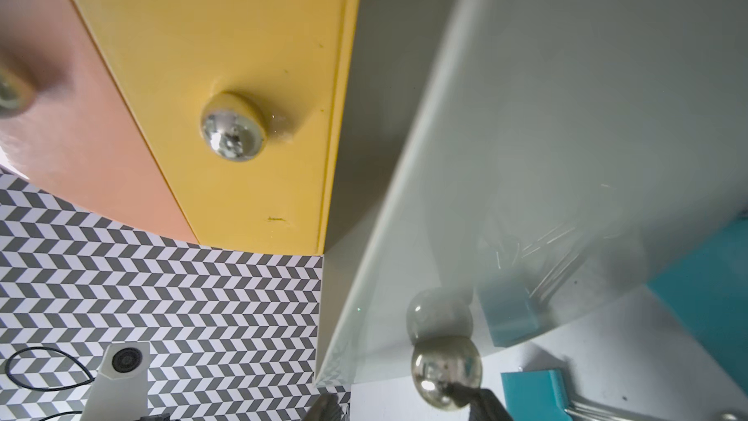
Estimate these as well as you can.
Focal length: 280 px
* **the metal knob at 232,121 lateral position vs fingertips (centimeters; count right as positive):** -5.1
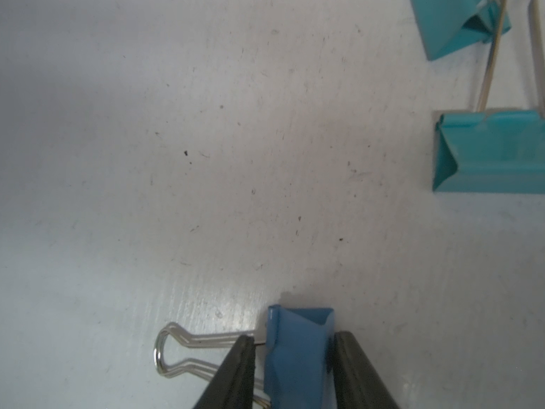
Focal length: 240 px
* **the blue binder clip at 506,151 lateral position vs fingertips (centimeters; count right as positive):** 7.2
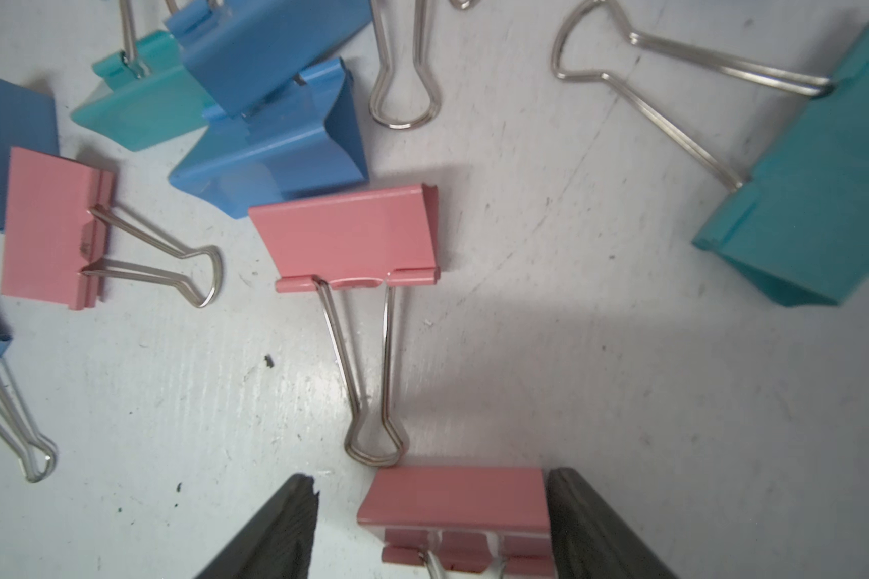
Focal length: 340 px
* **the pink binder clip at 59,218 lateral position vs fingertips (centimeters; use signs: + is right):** -12.3
